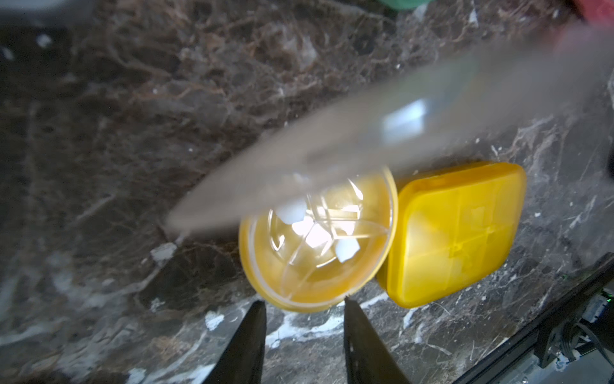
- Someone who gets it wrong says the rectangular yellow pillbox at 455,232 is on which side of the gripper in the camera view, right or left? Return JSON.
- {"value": "left"}
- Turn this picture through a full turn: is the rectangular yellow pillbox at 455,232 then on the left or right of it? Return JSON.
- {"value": "right"}
